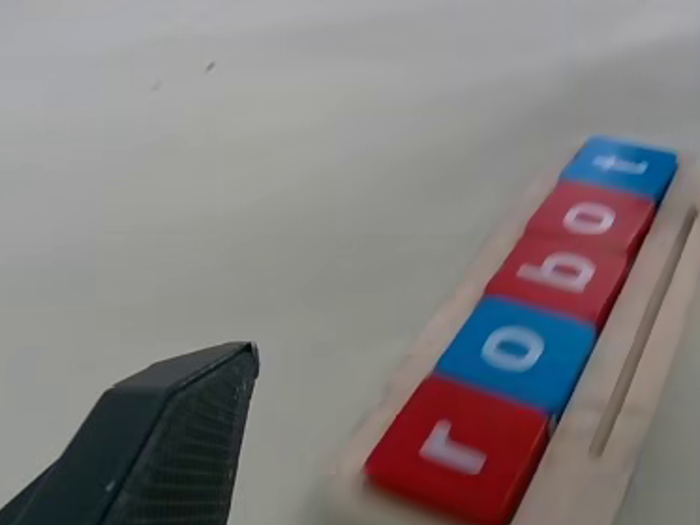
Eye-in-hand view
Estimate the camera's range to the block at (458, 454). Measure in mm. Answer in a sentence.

The distance from the camera to the block at (458, 454) is 146 mm.

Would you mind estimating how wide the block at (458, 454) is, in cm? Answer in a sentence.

The width of the block at (458, 454) is 3.0 cm.

